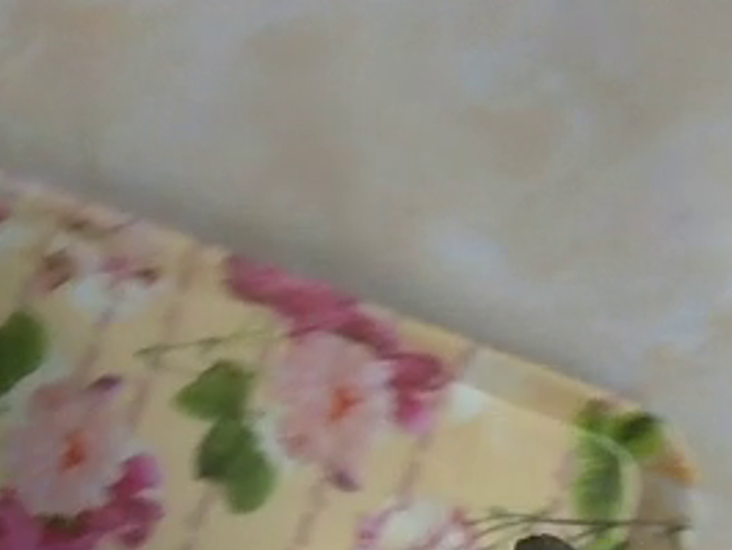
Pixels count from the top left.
The distance from the camera to the spot at pixel <495, 280> is 0.295 metres.
Going straight from the spot at pixel <34, 338> to the spot at pixel <446, 482> covers 0.106 metres.
The spot at pixel <34, 338> is at a depth of 0.283 metres.
From the spot at pixel <354, 374> to the spot at pixel <680, 145> it is 0.095 metres.
